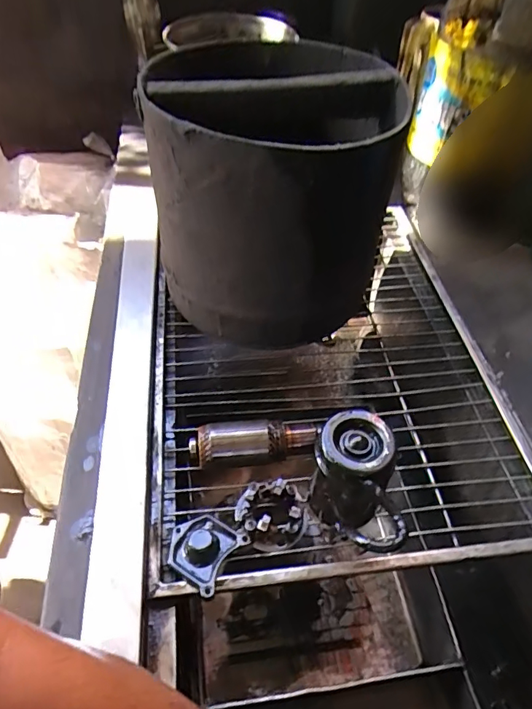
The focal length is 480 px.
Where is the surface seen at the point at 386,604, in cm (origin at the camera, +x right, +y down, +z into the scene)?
(15.3, 31.7, 61.4)

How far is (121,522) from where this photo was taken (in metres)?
0.875

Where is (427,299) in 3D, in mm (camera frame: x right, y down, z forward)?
(242, -83, 726)

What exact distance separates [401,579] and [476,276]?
1.491 feet

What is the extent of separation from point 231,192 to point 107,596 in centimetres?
72.1

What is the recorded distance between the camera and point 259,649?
728 millimetres

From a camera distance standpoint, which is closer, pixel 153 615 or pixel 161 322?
pixel 153 615

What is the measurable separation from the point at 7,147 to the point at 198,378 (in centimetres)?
100.7

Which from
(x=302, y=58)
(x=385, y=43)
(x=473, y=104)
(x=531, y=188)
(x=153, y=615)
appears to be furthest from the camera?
(x=385, y=43)

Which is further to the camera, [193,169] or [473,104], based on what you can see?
[473,104]

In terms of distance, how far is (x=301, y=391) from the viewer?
609 millimetres

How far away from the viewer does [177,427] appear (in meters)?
0.570

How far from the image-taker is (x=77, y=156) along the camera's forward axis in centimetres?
115.4

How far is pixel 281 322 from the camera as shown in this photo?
600 millimetres

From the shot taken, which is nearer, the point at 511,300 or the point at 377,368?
the point at 377,368

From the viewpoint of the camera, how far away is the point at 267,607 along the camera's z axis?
759 mm

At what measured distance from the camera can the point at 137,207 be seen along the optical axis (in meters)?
0.875

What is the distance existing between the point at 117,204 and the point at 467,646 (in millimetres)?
852

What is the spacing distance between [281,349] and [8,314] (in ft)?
2.409

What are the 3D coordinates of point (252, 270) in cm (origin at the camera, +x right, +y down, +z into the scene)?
(-1.4, -9.1, 52.4)

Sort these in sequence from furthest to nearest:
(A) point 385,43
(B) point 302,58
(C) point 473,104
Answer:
1. (A) point 385,43
2. (C) point 473,104
3. (B) point 302,58

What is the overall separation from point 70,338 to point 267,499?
0.693 meters

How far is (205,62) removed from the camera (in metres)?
0.562
